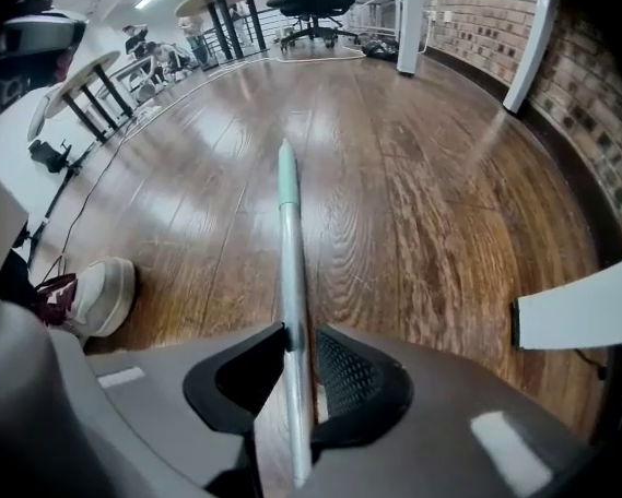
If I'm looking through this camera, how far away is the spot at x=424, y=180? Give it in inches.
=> 6.7 in, roughly.
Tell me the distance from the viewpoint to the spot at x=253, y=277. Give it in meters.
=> 0.144 m, roughly.
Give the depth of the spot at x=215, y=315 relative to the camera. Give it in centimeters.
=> I'd estimate 13.3 cm.
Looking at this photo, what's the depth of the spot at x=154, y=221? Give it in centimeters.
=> About 18.4 cm from the camera.
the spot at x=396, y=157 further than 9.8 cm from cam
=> yes
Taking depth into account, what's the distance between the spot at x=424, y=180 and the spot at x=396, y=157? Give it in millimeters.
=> Straight line: 48 mm.
